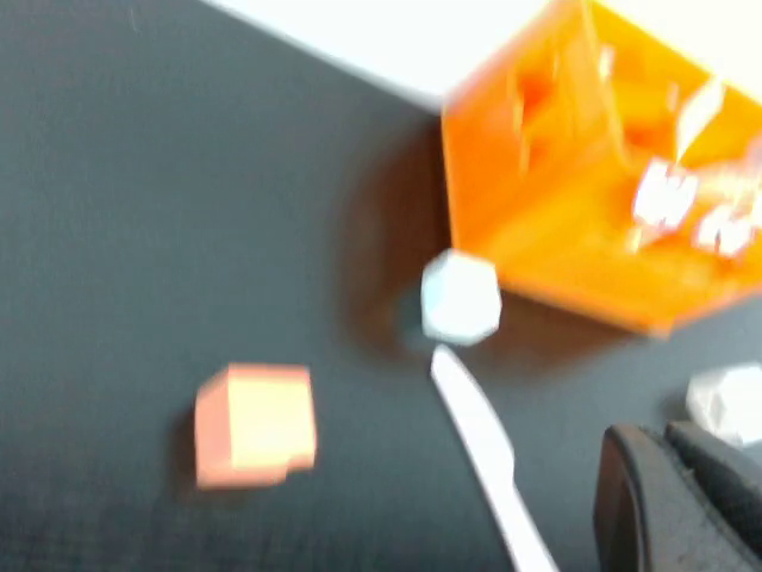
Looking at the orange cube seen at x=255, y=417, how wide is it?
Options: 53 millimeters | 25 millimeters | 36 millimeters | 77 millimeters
53 millimeters
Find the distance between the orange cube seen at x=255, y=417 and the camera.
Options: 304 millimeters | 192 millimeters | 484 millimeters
304 millimeters
